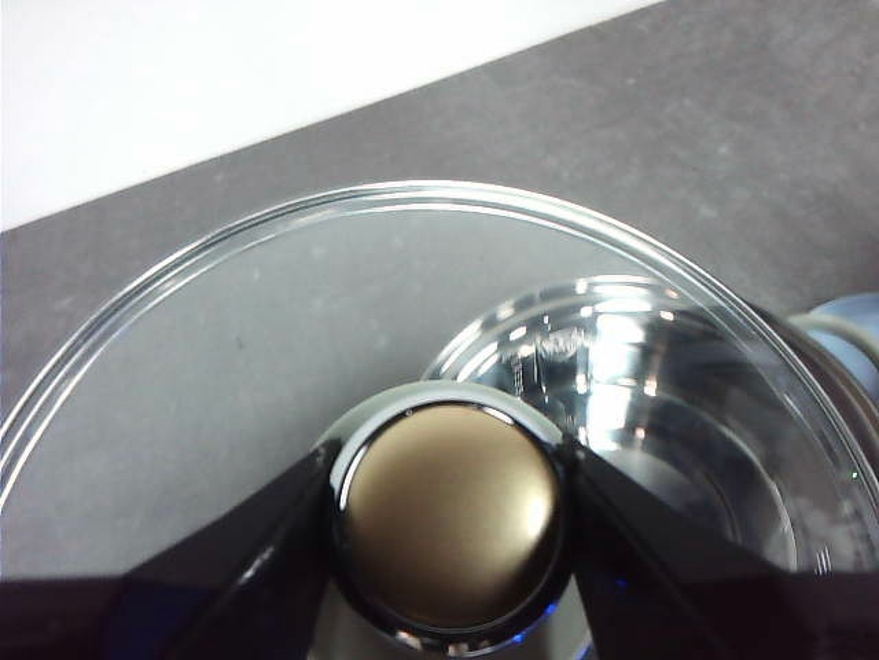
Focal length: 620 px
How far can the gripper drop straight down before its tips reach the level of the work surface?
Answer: The tips are 30.6 cm up.
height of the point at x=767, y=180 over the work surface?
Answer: It's 0.0 cm up.
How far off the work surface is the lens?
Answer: The camera is at 42.8 cm.
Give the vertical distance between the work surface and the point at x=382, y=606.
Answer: It's 32.4 cm up.
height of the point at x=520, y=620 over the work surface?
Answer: Its height is 32.0 cm.
